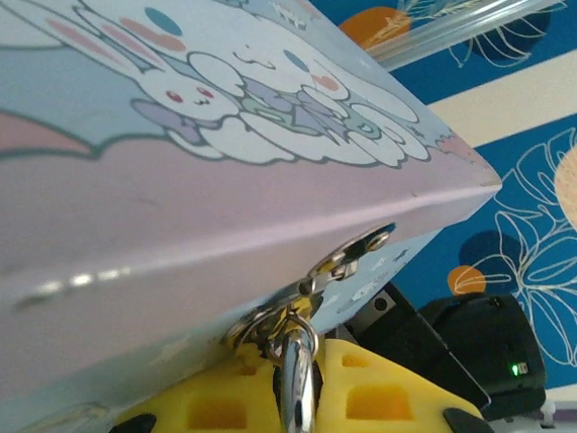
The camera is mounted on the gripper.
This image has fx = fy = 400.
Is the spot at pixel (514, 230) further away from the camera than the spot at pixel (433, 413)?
yes

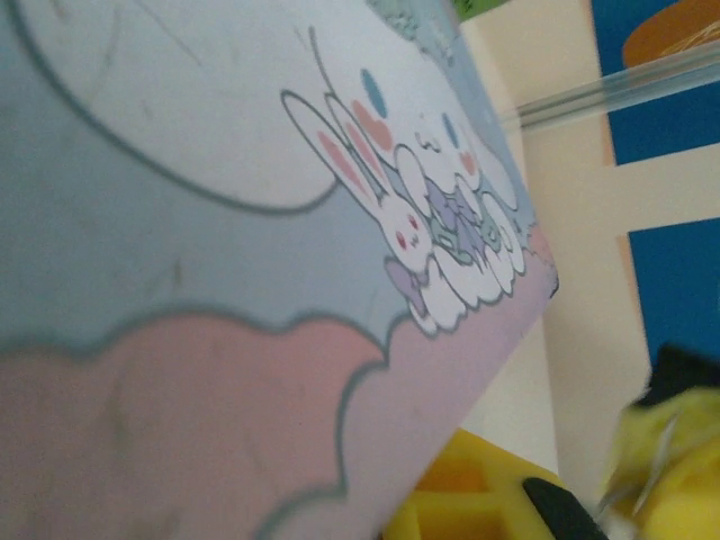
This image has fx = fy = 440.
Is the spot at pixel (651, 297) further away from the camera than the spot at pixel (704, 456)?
yes

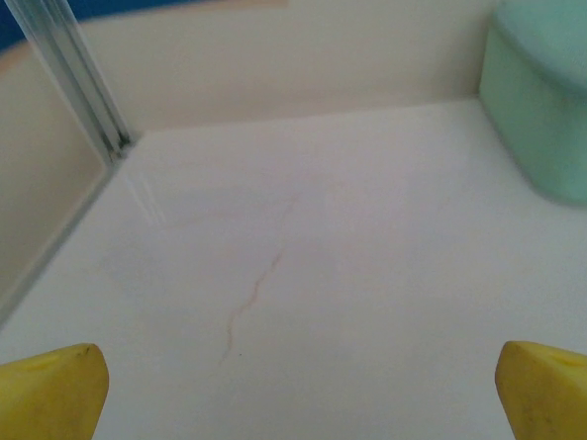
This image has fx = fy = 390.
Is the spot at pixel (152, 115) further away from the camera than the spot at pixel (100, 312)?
yes

